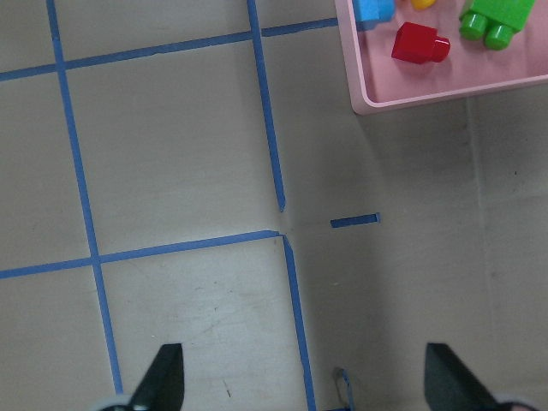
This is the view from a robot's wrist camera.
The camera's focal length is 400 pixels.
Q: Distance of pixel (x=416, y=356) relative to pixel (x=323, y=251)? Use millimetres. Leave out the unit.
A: 177
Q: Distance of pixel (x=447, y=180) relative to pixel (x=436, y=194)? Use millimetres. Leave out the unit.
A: 22
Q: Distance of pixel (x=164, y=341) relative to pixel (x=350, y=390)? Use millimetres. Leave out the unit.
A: 242
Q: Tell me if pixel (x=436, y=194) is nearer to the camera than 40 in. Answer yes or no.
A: Yes.
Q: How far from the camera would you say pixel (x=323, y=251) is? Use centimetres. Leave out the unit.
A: 48.8
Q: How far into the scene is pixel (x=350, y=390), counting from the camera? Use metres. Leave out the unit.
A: 0.499
